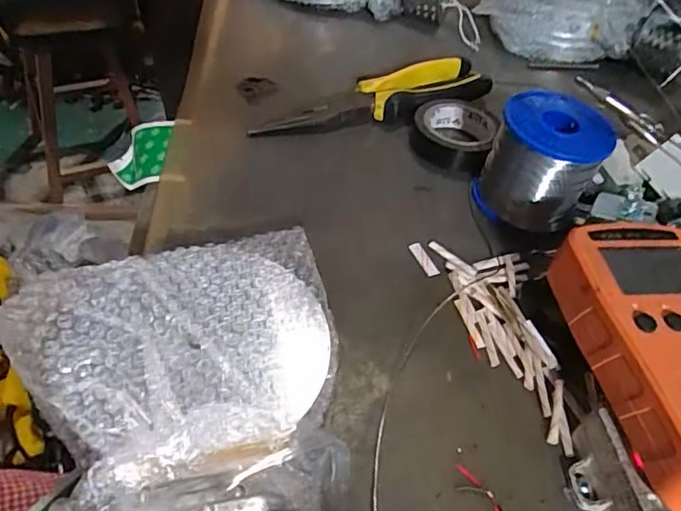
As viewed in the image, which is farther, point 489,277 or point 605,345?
point 489,277

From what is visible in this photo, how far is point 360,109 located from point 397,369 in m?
0.209

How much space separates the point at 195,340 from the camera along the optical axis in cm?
23.6

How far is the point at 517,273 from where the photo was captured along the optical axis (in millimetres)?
325

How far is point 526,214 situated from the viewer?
0.353 m

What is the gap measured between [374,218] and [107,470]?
0.695 feet

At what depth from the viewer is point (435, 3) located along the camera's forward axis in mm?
519

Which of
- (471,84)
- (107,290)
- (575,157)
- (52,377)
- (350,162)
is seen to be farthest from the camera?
(471,84)

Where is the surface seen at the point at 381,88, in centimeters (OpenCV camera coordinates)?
(3.1, -12.5, 41.5)

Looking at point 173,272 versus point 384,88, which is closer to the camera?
point 173,272

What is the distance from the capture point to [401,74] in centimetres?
42.9

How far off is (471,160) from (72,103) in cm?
149.4

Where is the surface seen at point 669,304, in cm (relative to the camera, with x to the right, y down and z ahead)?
(14.1, 2.1, 23.8)

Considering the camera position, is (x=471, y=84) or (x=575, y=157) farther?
(x=471, y=84)

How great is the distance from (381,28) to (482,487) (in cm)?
41.6

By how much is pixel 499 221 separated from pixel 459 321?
9.1 cm

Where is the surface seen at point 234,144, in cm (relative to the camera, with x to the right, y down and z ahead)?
(-7.1, -7.5, 37.3)

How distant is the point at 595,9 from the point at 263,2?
294 mm

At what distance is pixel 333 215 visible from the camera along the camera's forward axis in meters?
0.347

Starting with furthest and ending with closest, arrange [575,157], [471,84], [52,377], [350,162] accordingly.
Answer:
1. [471,84]
2. [350,162]
3. [575,157]
4. [52,377]

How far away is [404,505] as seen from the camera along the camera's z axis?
0.769 ft

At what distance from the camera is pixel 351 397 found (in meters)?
0.266

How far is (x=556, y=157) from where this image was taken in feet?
1.038
